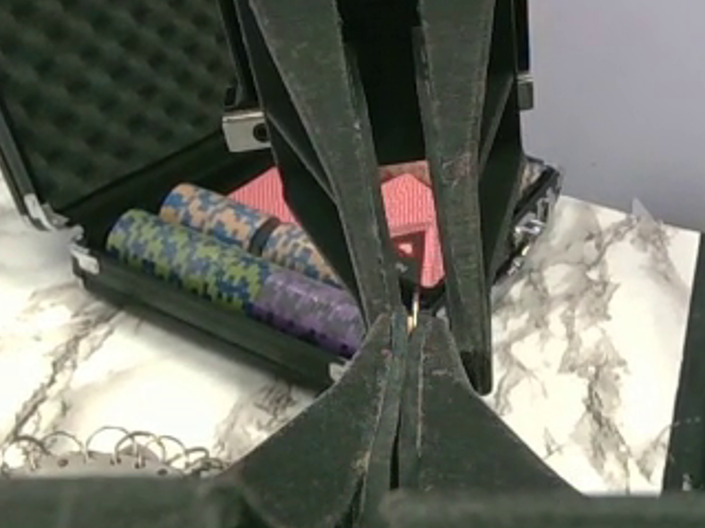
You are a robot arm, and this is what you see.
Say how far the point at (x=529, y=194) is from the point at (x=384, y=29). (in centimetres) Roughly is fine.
About 44 cm.
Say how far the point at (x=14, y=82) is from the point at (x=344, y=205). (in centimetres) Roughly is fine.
About 40 cm.
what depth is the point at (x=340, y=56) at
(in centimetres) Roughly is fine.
About 16 cm.
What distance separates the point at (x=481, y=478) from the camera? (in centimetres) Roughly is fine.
About 8 cm.
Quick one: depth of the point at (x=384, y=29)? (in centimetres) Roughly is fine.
About 19 cm.
